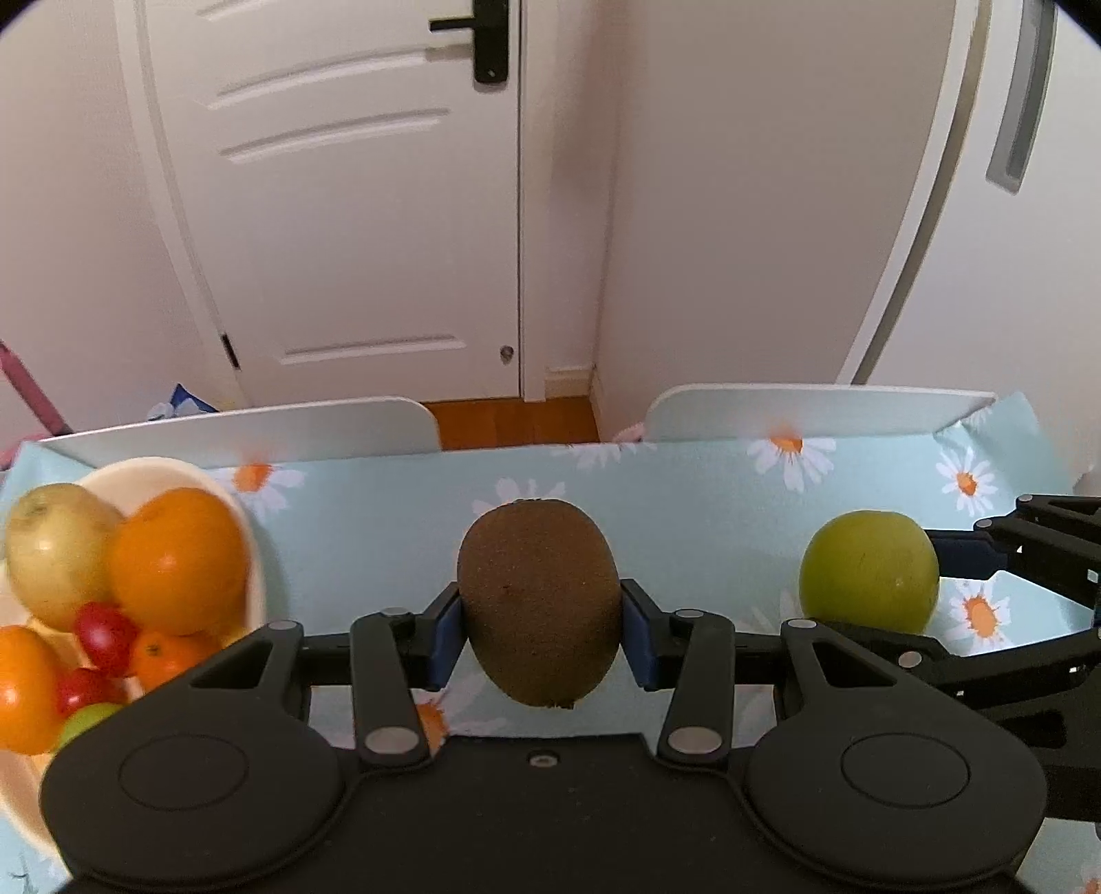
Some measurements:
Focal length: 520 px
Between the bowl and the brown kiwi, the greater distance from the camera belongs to the bowl.
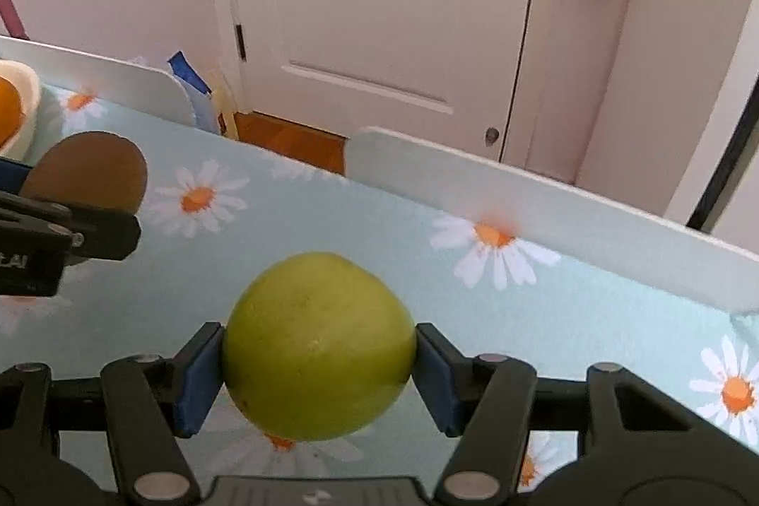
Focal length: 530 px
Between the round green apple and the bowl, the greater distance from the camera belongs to the bowl.
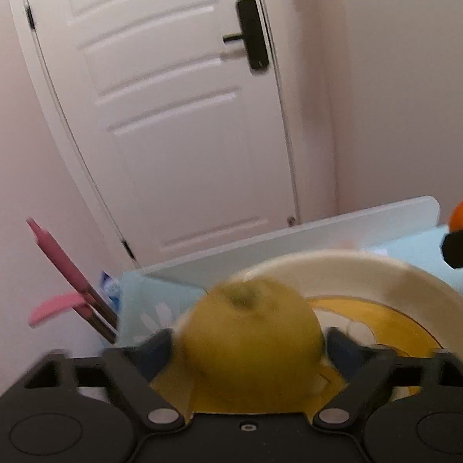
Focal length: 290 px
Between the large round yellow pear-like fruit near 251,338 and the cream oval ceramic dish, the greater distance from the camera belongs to the cream oval ceramic dish.
